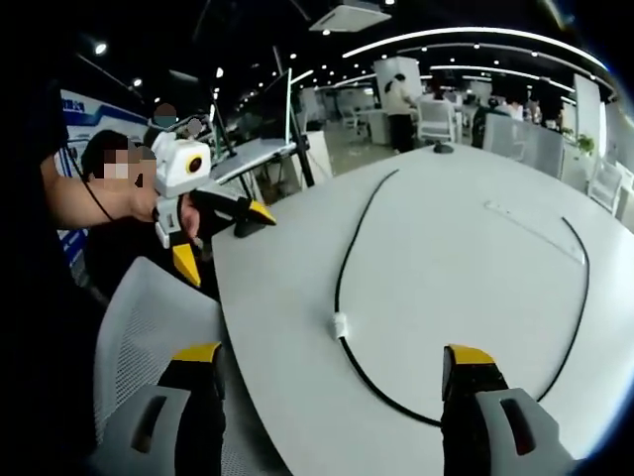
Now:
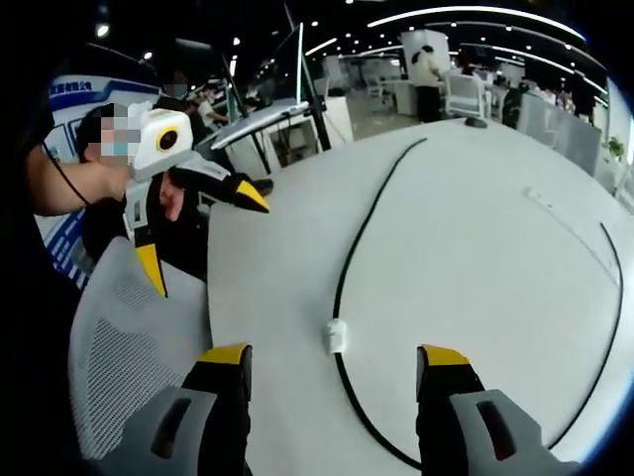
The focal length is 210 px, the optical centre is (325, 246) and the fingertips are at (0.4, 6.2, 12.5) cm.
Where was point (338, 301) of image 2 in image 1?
[337, 299]
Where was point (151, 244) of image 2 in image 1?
[186, 244]
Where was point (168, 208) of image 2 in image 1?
[187, 226]
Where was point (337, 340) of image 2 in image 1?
[340, 328]
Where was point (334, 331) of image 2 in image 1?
[337, 321]
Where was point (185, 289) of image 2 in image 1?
[201, 306]
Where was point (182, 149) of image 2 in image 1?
[204, 173]
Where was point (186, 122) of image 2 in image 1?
[208, 151]
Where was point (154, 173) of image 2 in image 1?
[181, 192]
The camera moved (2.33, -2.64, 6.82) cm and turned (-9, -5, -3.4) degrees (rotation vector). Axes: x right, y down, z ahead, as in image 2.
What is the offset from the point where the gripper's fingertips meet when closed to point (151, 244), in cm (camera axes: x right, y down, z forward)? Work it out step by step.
In image 1: (186, 244)
Lens distortion: too large to triangulate
Estimated depth: about 13.7 cm
Right of the camera: about -15.4 cm
Down from the camera: about -0.2 cm
From the fingertips = (right, down, depth) - fingertips = (-15.4, -0.2, 13.7) - (0.4, 6.2, 12.5) = (-15.8, -6.4, 1.2) cm
If I closed now, would that point be between the fingertips? no
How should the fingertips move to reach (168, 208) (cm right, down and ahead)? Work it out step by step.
In image 1: (187, 226)
Lens distortion: too large to triangulate
Estimated depth: about 20.7 cm
Right of the camera: about -19.8 cm
Down from the camera: about -4.7 cm
From the fingertips = (right, down, depth) - fingertips = (-19.8, -4.7, 20.7) - (0.4, 6.2, 12.5) = (-20.2, -10.9, 8.2) cm
If I closed now, would that point be between the fingertips? no
